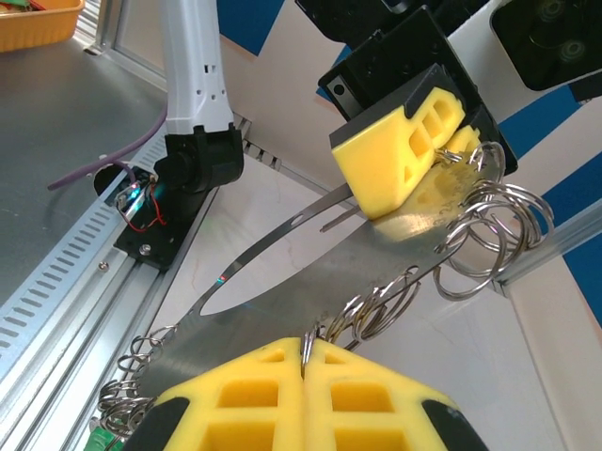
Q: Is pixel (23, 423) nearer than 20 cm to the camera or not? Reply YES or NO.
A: NO
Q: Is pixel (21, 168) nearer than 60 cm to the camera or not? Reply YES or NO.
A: YES
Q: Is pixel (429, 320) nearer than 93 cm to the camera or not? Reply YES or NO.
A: YES
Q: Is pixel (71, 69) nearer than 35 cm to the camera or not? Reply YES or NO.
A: NO
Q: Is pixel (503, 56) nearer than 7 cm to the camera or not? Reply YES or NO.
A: NO
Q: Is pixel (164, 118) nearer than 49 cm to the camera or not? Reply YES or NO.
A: NO
